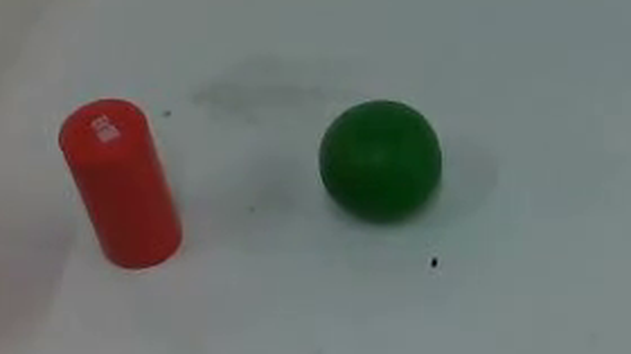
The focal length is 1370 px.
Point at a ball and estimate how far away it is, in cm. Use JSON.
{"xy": [381, 156], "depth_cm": 48.7}
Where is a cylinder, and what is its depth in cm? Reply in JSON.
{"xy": [120, 183], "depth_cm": 46.4}
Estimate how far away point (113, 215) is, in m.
0.475
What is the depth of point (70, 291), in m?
0.492
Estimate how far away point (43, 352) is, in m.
0.475
